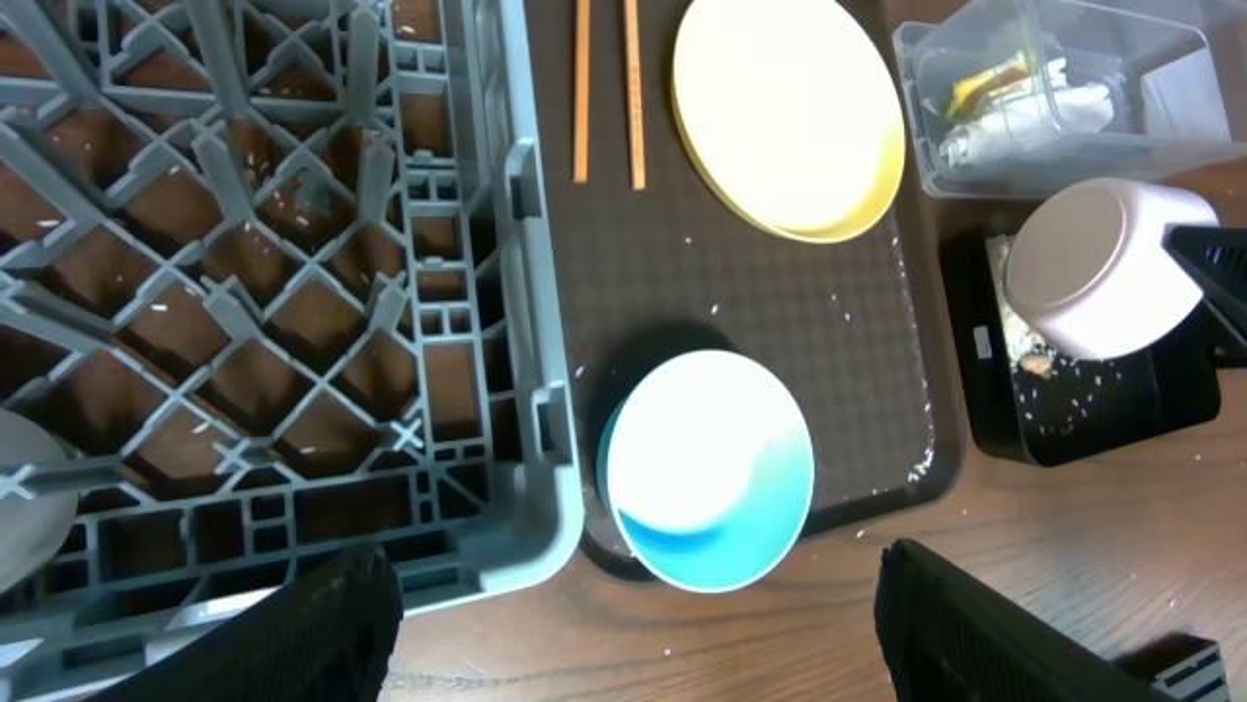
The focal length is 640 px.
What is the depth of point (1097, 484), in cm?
51.6
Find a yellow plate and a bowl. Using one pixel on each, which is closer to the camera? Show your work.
Yellow plate: at (782, 80), depth ~ 42.8 cm
Bowl: at (708, 447), depth ~ 36.3 cm
Compare the depths: 36.3 < 42.8
Answer: bowl
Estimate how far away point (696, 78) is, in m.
0.391
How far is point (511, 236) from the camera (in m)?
0.261
